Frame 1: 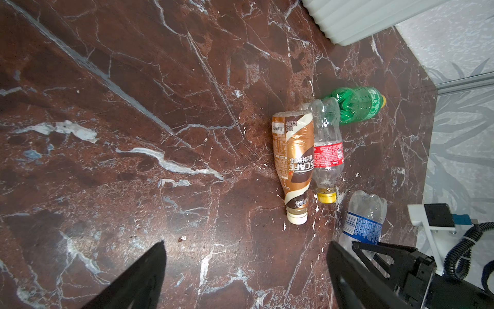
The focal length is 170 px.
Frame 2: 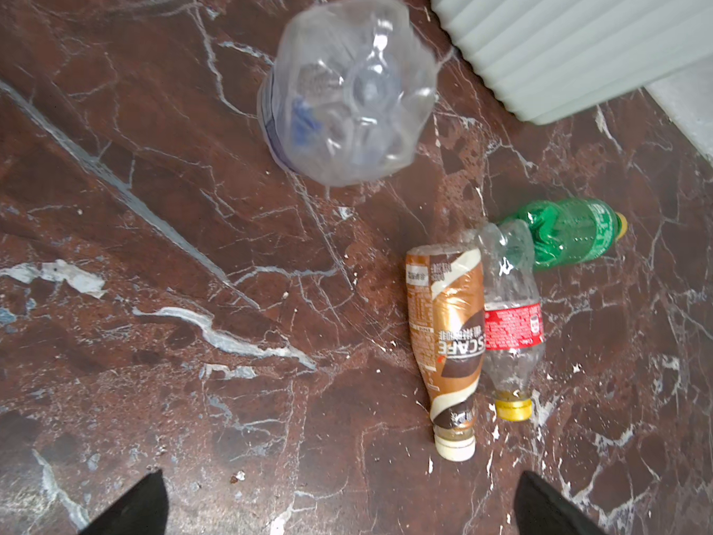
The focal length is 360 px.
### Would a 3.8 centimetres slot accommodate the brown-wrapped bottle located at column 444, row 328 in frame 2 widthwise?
No

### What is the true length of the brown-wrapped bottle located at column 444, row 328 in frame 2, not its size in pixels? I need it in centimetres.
Looks like 16.7 centimetres.

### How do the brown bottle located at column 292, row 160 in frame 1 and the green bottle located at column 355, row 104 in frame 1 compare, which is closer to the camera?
the brown bottle

